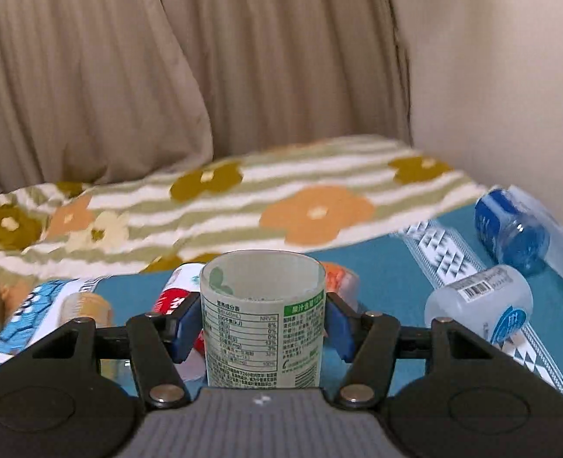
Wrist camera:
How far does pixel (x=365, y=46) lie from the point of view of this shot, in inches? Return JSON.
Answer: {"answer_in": 48.7}
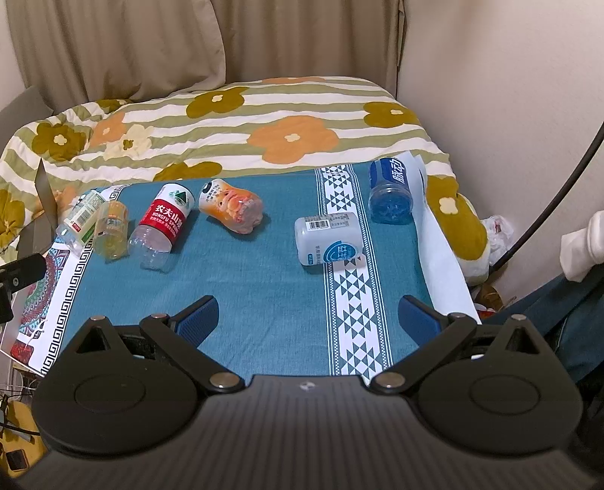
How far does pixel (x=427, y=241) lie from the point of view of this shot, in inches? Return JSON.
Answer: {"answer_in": 12.8}
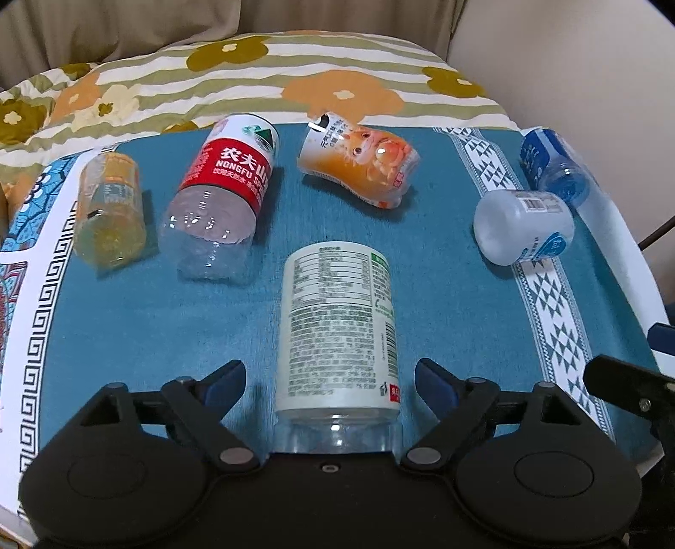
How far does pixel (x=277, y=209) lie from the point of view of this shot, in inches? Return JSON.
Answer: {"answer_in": 9.7}
